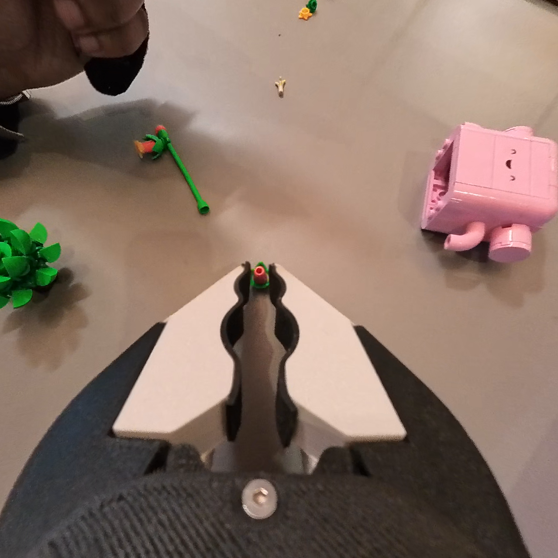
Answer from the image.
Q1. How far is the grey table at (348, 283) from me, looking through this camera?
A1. About 16.6 cm.

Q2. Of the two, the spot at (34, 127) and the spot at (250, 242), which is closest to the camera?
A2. The spot at (250, 242).

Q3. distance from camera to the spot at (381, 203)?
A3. I'd say 18.4 cm.

